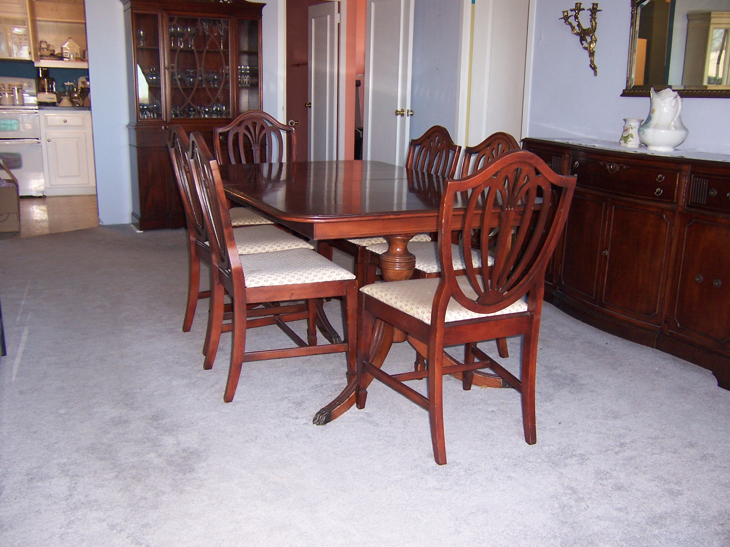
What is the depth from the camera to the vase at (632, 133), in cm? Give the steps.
Edges: (633, 118), (629, 147)
Physical span across the view: about 15.0 cm
Apparent span = sqrt((633 - 629)^2 + (147 - 118)^2) = 29 px
Focal length: about 700 px
Depth = focal length * physical span / apparent span = 700 * 15.0 / 29 = 362.1 cm
